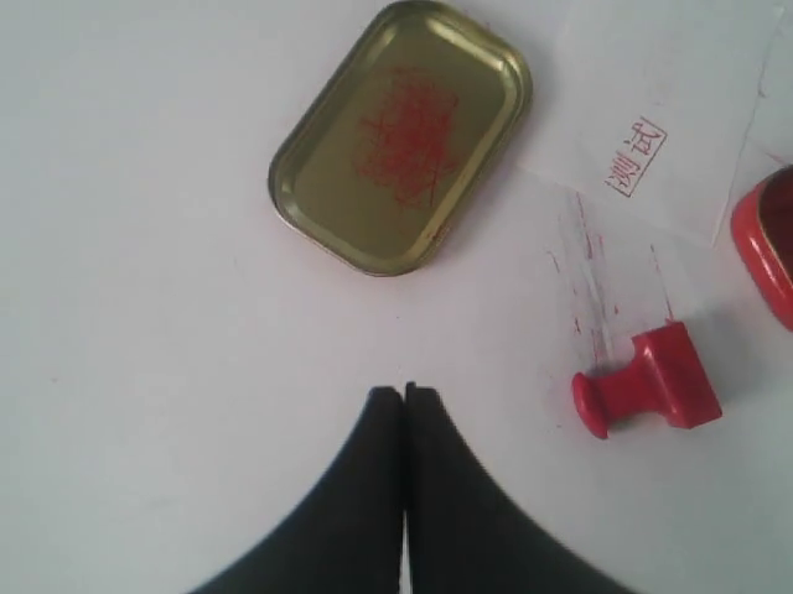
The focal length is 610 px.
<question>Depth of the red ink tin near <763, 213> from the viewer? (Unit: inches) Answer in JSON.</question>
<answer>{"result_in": 11.1}</answer>
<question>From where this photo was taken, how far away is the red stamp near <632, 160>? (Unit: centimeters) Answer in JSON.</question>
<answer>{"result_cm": 29.8}</answer>
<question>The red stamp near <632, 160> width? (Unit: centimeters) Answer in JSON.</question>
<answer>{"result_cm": 1.5}</answer>
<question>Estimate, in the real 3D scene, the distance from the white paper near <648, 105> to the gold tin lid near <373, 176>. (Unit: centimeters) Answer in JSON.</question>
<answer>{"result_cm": 14.2}</answer>
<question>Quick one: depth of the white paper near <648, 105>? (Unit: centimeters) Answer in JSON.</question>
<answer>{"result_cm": 30.6}</answer>
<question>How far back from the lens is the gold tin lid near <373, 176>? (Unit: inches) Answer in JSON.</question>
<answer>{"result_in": 11.2}</answer>
